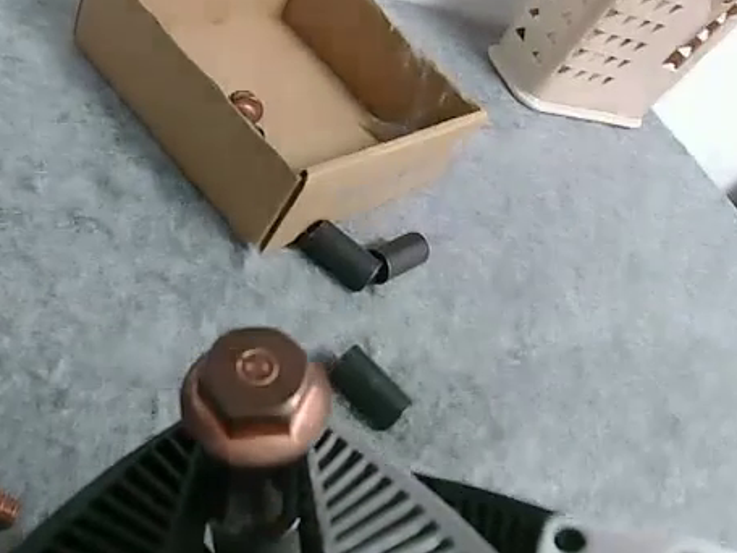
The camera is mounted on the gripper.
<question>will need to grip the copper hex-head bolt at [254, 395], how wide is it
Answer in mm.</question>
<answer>21 mm</answer>
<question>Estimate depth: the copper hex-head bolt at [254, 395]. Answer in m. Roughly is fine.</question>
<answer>0.11 m</answer>
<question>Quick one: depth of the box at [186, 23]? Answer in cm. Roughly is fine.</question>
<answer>41 cm</answer>
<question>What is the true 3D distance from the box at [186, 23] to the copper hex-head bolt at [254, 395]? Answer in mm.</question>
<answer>352 mm</answer>
